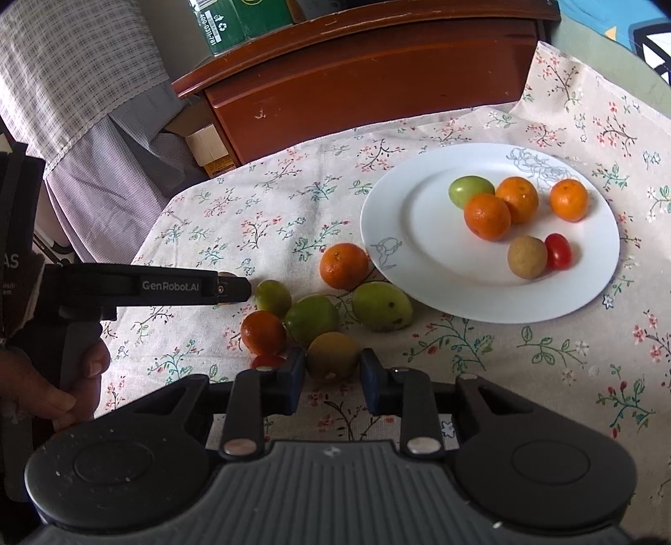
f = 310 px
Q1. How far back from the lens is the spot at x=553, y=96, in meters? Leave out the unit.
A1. 0.240

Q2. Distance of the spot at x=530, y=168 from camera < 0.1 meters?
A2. No.

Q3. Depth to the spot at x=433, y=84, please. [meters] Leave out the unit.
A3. 0.308

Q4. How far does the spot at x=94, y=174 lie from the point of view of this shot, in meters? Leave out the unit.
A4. 0.457

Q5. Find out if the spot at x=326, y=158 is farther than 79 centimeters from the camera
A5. No.

